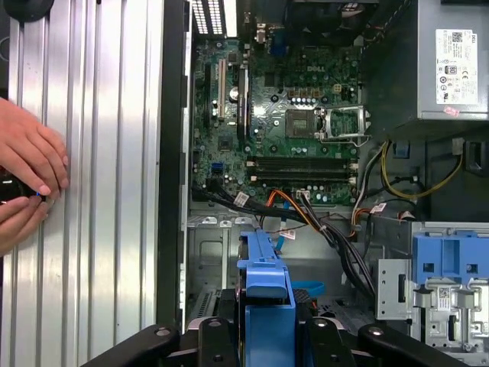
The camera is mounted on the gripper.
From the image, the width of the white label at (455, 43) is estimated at 4.1 centimeters.
